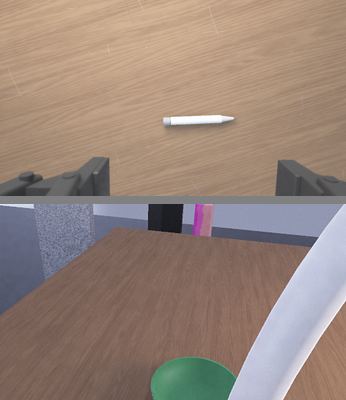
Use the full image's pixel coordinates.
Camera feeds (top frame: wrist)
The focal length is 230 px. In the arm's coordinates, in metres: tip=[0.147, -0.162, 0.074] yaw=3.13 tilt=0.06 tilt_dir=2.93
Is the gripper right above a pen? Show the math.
Pen: at (196, 120)
Where the gripper would land: (173, 109)
Offset right in the image ≈ 0.026 m
Offset up in the image ≈ -0.011 m
Image right, in the arm's axes = (cos(yaw), sin(yaw)) = (cos(3.13), sin(3.13)) = (-1.000, 0.012)
Image up, in the arm's axes = (-sin(yaw), cos(yaw)) = (-0.012, -1.000)
Move = offset right × image right + offset up × image up = 0.026 × (-1.000, 0.012) + (-0.011) × (-0.012, -1.000) = (-0.026, 0.011) m
New position = tip + move = (0.147, -0.162) + (-0.026, 0.011) = (0.121, -0.151) m
Length of the move = √((-0.026)² + 0.011²) = 0.028 m
Lined up (within 0.02 m)? 0.028 ≥ 0.02, so no
